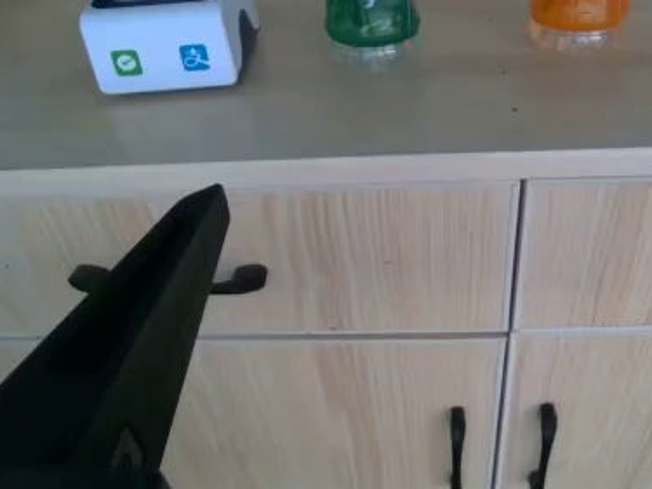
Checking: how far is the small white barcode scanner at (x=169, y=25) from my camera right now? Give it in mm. 370
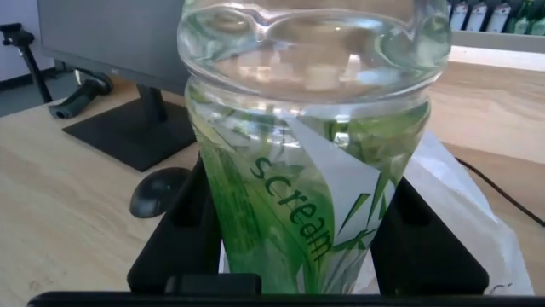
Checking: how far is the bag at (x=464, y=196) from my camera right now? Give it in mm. 215
